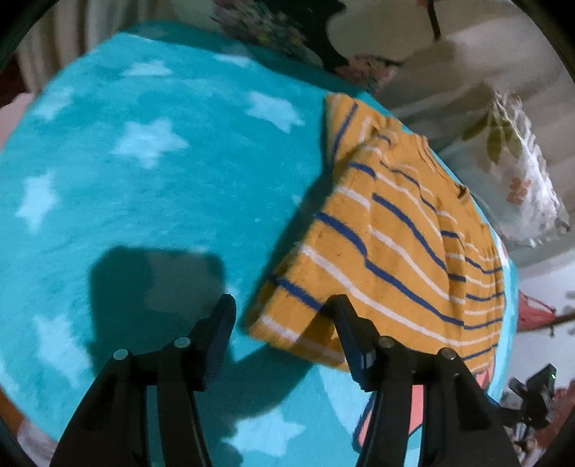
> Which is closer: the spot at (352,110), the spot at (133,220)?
spot at (133,220)
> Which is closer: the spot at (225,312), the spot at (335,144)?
spot at (225,312)
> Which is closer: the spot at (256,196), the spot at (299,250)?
spot at (299,250)
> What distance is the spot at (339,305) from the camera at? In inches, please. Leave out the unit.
4.1
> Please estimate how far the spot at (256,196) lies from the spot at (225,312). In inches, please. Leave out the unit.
3.4
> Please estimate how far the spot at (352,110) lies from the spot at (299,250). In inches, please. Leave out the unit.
6.6
